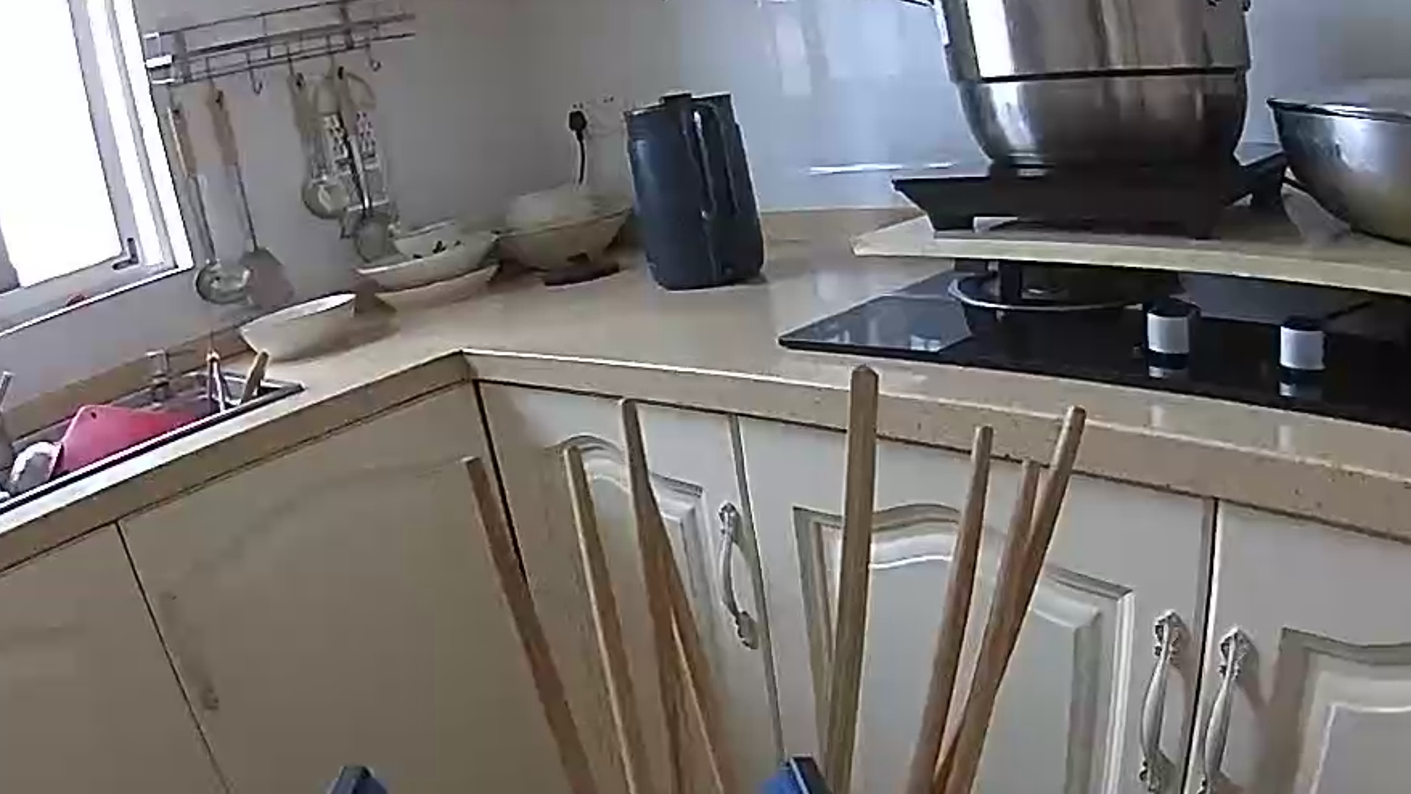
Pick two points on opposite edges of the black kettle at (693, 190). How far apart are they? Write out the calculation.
True span ~ 13.8 cm
Opposite edges: (635, 202), (749, 179)
Span in pixels = sqrt((749 - 635)**2 + (202 - 179)**2) = 116 px
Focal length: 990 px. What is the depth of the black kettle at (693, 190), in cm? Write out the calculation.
Distance from the camera = focal length * true span / span in pixels = 990 * 13.8 / 116 = 117.8 cm
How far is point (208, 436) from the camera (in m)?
0.973
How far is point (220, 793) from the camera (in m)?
1.011
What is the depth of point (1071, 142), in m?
0.668
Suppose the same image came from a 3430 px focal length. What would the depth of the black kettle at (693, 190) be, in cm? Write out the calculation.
Distance from the camera = focal length * true span / span in pixels = 3430 * 13.8 / 116 = 408.1 cm
